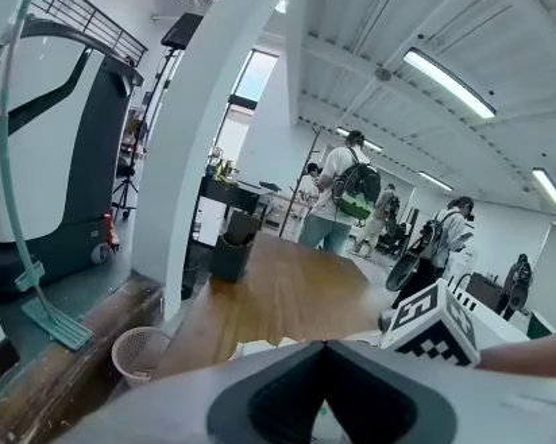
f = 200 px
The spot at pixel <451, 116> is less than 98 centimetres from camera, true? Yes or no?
No.
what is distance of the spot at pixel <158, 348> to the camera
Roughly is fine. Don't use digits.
Seventy-eight centimetres.
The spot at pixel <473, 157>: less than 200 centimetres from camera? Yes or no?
No.
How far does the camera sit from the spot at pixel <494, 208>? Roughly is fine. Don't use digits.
Two hundred ninety-five centimetres.
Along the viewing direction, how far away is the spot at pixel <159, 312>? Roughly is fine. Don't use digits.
One hundred five centimetres.
